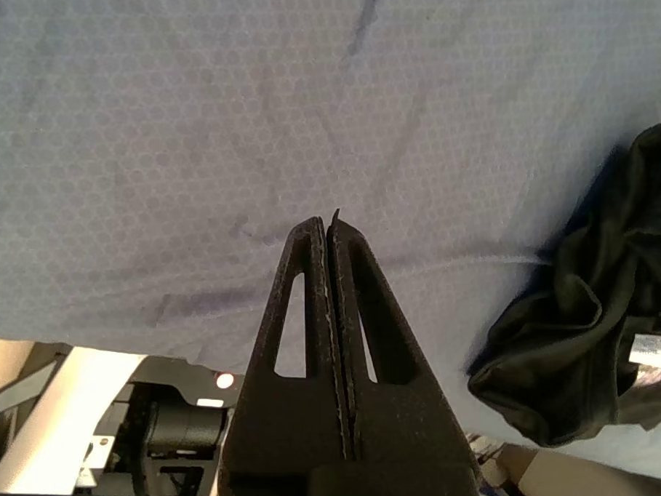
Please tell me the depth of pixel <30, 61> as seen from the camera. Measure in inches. 7.5 in
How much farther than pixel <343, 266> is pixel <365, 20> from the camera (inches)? 5.4 in
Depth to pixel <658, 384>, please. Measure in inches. 18.8 in
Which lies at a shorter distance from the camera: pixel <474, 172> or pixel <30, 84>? pixel <30, 84>
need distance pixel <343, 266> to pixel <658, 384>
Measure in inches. 19.6 in
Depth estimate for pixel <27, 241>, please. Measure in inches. 8.7 in
